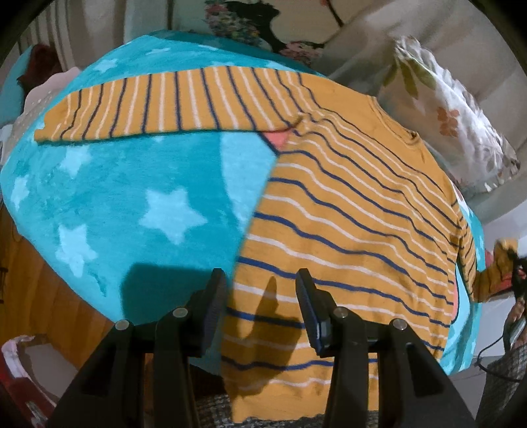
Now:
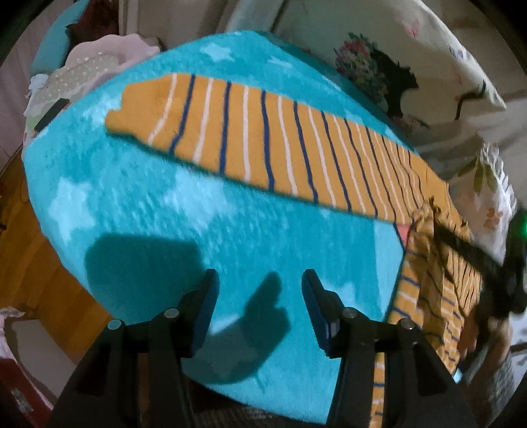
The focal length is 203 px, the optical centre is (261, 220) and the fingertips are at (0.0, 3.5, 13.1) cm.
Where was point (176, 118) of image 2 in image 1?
[69, 120]
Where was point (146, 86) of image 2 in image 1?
[55, 109]
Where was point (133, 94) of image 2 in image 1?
[49, 116]
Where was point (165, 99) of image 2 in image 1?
[66, 112]
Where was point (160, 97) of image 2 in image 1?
[63, 111]
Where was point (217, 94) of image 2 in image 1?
[96, 94]
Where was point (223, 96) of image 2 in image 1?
[98, 94]
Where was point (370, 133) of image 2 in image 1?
[233, 69]
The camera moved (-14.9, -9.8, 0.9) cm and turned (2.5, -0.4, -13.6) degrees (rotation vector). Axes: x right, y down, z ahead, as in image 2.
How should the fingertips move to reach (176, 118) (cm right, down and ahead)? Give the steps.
Match in image 1: (69, 120)
Lens distortion: too large to triangulate
Estimated depth ≈ 15.6 cm
Right of the camera ≈ -7.7 cm
Down from the camera ≈ -9.3 cm
Offset = (right, down, depth) - fingertips = (-7.7, -9.3, 15.6) - (0.0, 3.5, 13.1) = (-7.7, -12.8, 2.5) cm
Would closing now pinch that exact spot? no
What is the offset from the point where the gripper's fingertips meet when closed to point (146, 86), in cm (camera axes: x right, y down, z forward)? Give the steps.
Match in image 1: (55, 109)
Lens distortion: too large to triangulate
Estimated depth ≈ 14.6 cm
Right of the camera ≈ -11.5 cm
Down from the camera ≈ -13.4 cm
Offset = (right, down, depth) - fingertips = (-11.5, -13.4, 14.6) - (0.0, 3.5, 13.1) = (-11.5, -16.9, 1.5) cm
Would closing now pinch that exact spot? no
